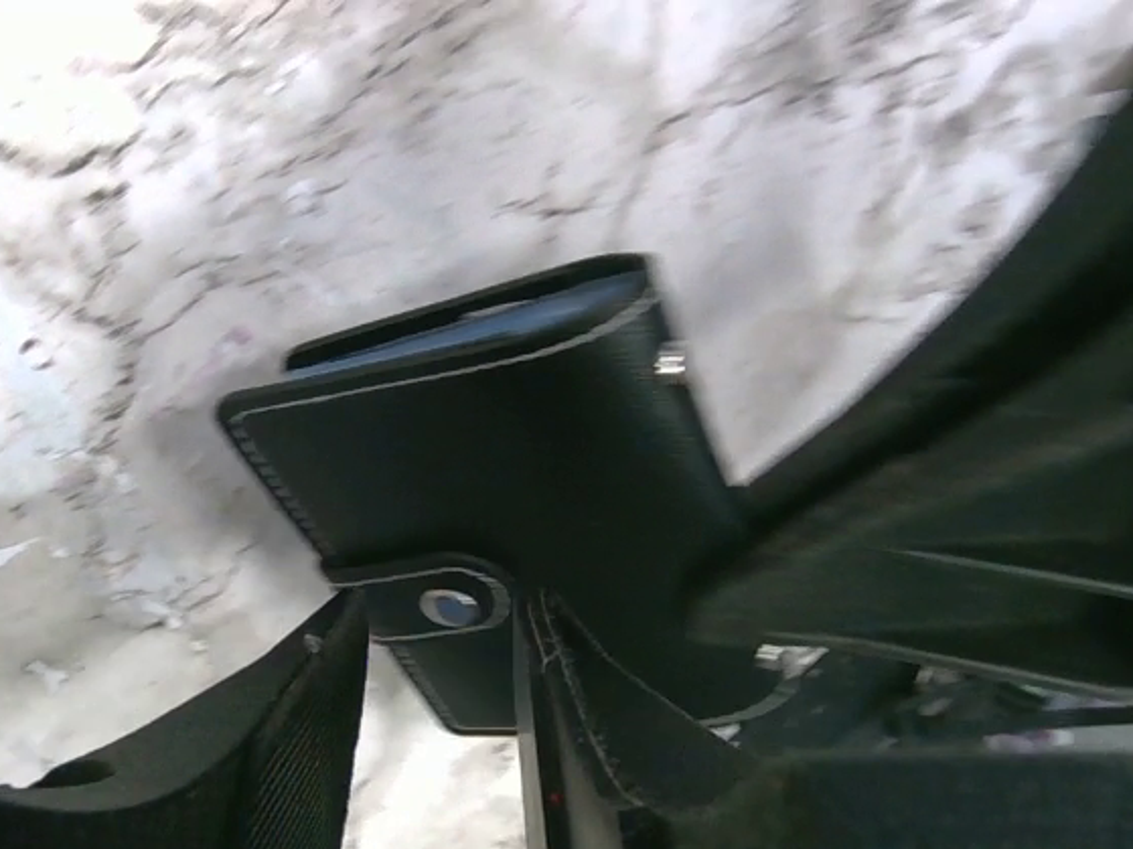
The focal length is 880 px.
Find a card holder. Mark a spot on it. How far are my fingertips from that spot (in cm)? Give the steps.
Where the fingertips would meet: pixel (439, 607), depth ≈ 14.9 cm
Card holder: pixel (477, 450), depth ≈ 14.4 cm
Forward = object depth − fingertip depth = 14.4 − 14.9 = -0.5 cm
Right of the fingertips ≈ 0.6 cm
Down from the fingertips ≈ -2.6 cm
Total distance = √(forward² + right² + down²) = √((-0.5)² + 0.6² + (-2.6)²) = 2.7 cm
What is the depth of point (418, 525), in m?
0.157
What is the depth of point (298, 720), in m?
0.101
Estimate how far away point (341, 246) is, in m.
0.188
